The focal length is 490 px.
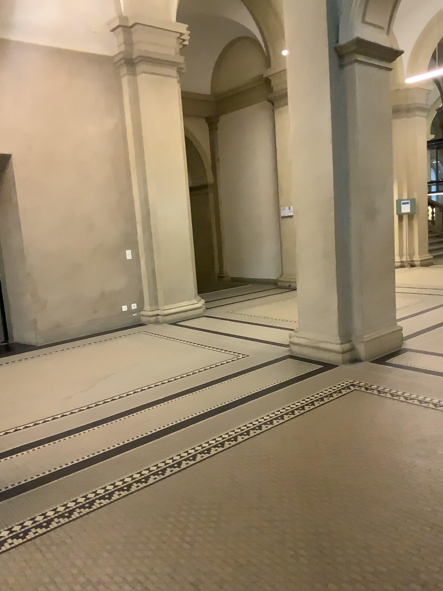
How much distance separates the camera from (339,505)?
8.60 feet

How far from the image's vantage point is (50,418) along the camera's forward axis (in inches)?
165

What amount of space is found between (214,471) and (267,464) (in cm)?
34

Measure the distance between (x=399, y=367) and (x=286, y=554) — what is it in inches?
113

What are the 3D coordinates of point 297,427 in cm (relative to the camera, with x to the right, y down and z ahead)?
(58, 103, 366)

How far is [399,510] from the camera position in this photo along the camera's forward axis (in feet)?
8.37

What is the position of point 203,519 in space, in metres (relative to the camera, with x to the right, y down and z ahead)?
(-0.09, 1.22, 2.59)

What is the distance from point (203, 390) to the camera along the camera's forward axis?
466 cm

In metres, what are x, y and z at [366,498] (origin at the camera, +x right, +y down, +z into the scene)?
(0.80, 1.14, 2.67)

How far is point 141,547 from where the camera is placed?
2400 mm

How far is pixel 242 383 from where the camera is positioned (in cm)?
476

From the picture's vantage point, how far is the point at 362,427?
3559mm

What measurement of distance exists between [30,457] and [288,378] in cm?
240

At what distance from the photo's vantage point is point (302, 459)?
10.4 feet

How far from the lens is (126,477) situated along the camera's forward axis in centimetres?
310

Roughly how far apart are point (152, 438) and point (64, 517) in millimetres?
1018
